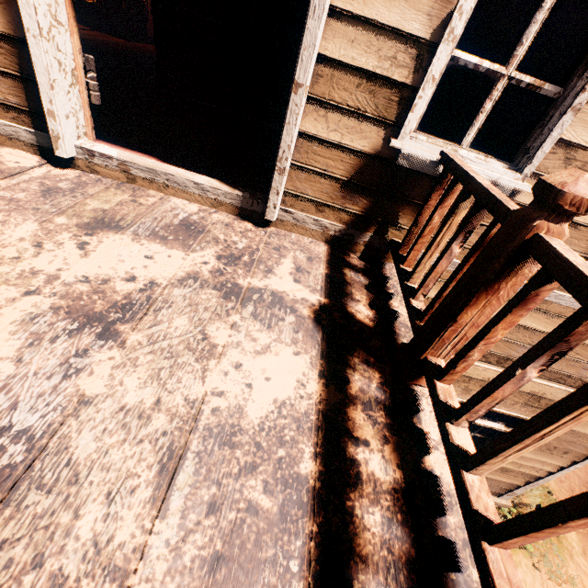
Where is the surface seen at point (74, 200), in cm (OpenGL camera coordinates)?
(-153, 65, -205)

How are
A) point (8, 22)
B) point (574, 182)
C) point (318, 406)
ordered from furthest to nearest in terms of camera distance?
point (8, 22)
point (318, 406)
point (574, 182)

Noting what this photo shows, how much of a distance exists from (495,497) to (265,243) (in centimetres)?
631

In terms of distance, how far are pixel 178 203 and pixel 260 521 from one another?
2.21 m

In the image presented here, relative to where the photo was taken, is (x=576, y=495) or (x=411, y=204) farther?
(x=411, y=204)

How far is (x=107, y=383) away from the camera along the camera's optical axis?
1.17 meters

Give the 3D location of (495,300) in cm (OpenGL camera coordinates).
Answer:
(84, -3, -123)

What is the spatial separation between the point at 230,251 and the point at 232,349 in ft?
2.82

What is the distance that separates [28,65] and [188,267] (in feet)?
5.90

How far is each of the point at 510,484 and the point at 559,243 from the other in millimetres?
5884

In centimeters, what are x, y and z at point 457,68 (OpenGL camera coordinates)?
(432, 598, -779)

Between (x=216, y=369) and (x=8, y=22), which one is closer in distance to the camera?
(x=216, y=369)

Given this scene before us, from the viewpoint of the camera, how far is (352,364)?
5.21ft

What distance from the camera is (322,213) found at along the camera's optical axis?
239 cm

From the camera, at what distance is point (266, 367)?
143cm

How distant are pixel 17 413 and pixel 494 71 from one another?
288 centimetres

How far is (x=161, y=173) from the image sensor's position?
91.7 inches

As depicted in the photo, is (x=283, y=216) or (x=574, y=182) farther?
(x=283, y=216)

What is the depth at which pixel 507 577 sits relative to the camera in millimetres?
850

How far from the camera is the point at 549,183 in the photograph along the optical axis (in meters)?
0.99

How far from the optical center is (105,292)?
151 cm

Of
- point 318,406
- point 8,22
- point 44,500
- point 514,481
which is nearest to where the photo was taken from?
point 44,500

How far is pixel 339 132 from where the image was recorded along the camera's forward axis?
6.61 feet
